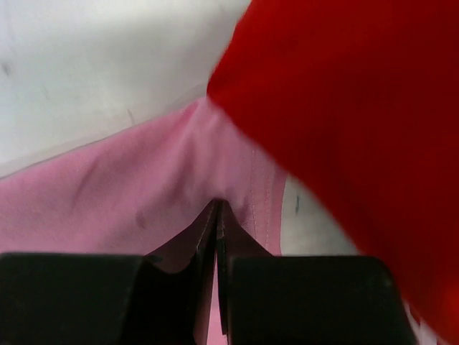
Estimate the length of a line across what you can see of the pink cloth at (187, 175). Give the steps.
Actual size ≈ 13.1 cm
Edge pixels: (9, 176), (286, 175)
Apparent size = sqrt((286 - 9)^2 + (176 - 175)^2) = 277 px
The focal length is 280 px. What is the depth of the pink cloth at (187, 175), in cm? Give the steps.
Depth = focal length * actual size / apparent size = 280 * 13.1 / 277 = 13.2 cm
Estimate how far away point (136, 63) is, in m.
0.121
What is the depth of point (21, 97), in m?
0.115
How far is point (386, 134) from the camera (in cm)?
14.2
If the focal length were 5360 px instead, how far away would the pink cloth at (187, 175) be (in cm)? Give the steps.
Depth = focal length * actual size / apparent size = 5360 * 13.1 / 277 = 253.5 cm
